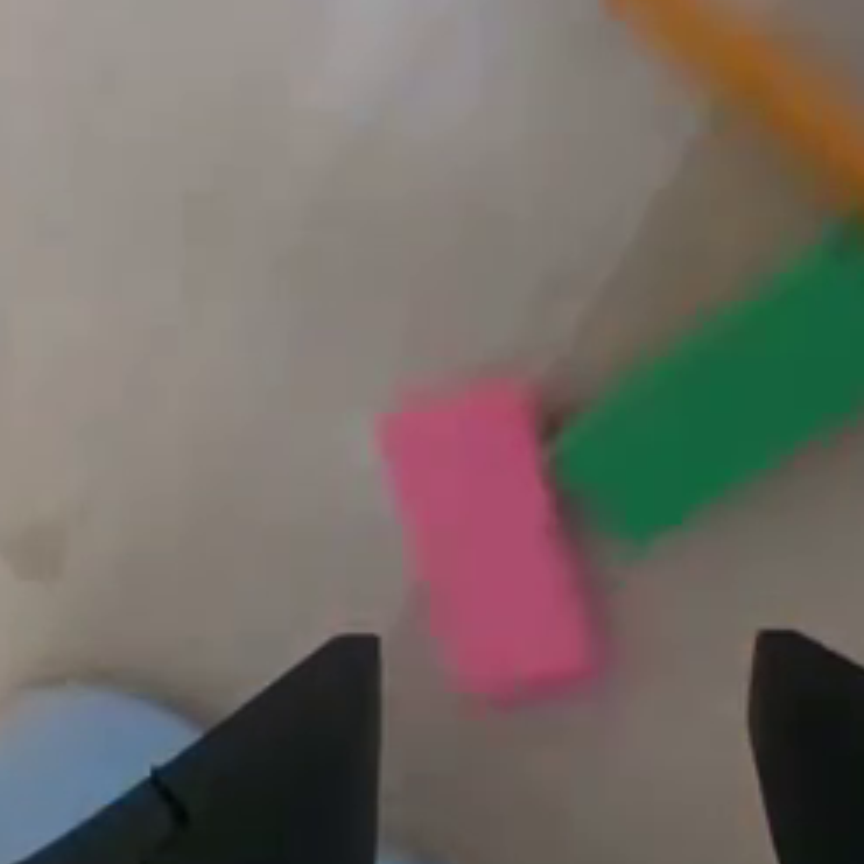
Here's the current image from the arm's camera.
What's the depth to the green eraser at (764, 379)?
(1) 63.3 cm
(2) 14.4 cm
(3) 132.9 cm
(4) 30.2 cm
2
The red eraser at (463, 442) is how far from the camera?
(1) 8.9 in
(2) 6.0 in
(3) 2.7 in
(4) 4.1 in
2
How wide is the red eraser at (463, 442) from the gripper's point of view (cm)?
2.1 cm
